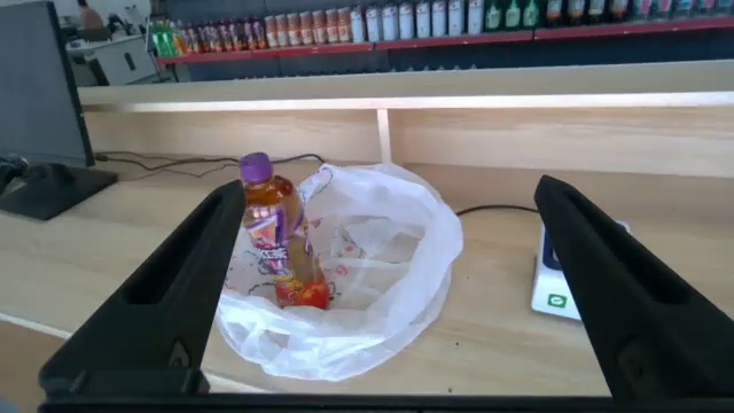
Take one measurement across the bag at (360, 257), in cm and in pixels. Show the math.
Actual span ≈ 28.9 cm
Opposite edges: (238, 354), (439, 196)
Span in the image = √((439 − 238)² + (354 − 196)²) = 256 px
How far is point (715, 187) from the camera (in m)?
0.547
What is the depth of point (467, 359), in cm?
38.3
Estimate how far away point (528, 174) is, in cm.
63.5
